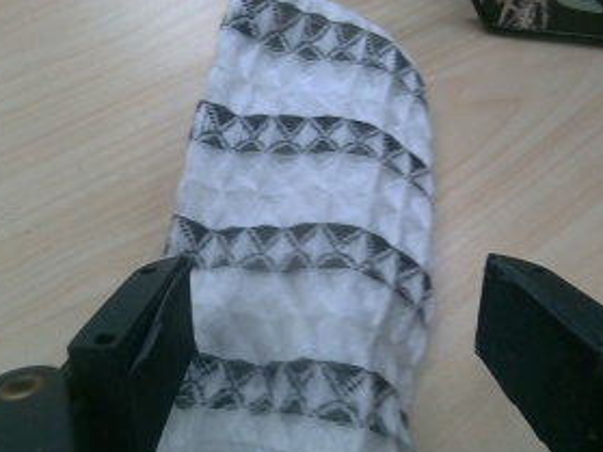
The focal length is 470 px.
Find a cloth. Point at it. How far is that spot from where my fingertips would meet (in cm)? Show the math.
Where the fingertips would meet: at (329, 288), depth ≈ 11.4 cm
Cloth: at (307, 202), depth ≈ 12.6 cm
Forward = object depth − fingertip depth = 12.6 − 11.4 = 1.2 cm
Right of the fingertips ≈ -0.5 cm
Down from the fingertips ≈ -2.2 cm
Distance = √(forward² + right² + down²) = √(1.2² + (-0.5)² + (-2.2)²) = 2.6 cm
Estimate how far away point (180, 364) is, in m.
0.087
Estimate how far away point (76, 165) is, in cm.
17.0
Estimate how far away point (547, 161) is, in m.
0.167
